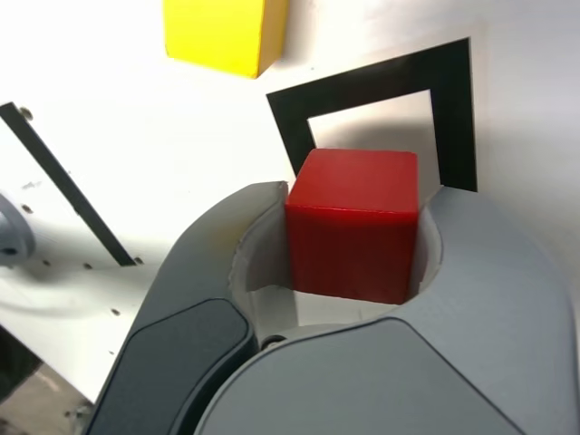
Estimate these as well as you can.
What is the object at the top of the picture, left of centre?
It is a yellow block, partly cut off by the top edge.
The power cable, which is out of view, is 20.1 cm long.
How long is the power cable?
20.1 cm
Estimate the camera's range to pixel 350,223. [cm]
10.4
How far off is the yellow cube at 227,34 from whoever took this picture? [cm]
13.4
How far does the camera sit from the red cube at 353,222? [cm]
10.4
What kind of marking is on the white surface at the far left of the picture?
There is a straight black line running diagonally across the surface.
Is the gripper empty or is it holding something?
The gripper has a block between its fingers.
